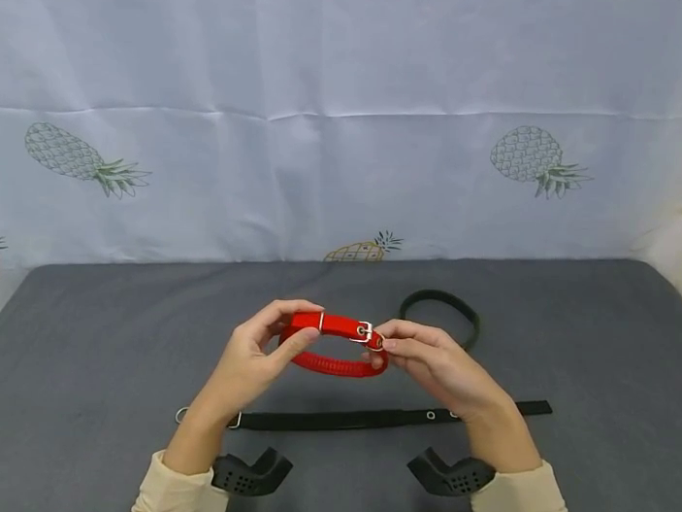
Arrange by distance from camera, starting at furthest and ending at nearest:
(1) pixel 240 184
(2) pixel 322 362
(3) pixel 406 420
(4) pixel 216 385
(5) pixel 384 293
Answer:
(5) pixel 384 293
(1) pixel 240 184
(3) pixel 406 420
(2) pixel 322 362
(4) pixel 216 385

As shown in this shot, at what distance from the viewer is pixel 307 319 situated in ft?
1.314

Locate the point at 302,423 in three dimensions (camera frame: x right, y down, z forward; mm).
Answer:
(-44, 211, 514)

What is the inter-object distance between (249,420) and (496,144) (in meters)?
0.491

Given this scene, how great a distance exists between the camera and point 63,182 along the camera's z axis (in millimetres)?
589

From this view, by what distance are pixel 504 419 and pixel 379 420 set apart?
173 mm

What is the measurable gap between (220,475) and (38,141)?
0.494m

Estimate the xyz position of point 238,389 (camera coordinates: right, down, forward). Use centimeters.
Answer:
(-8.4, 12.1, 36.6)

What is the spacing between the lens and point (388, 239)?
699 mm

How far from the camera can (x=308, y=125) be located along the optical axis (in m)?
0.550

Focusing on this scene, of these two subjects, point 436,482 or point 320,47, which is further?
point 320,47

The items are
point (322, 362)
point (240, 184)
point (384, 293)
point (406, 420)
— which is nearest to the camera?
point (322, 362)

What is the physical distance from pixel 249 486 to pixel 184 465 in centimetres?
5.6

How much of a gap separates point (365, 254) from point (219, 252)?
23.5cm

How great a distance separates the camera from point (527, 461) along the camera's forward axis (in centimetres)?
37.5

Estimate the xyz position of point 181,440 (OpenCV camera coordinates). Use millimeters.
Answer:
(-128, 164, 358)

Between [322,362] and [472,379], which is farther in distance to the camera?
[322,362]

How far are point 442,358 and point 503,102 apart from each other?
1.199 feet

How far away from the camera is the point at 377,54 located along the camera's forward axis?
48.9 centimetres

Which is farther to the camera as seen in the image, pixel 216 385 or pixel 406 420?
pixel 406 420

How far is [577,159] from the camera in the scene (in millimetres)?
621

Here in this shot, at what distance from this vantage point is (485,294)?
676mm

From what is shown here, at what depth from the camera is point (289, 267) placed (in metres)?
0.722
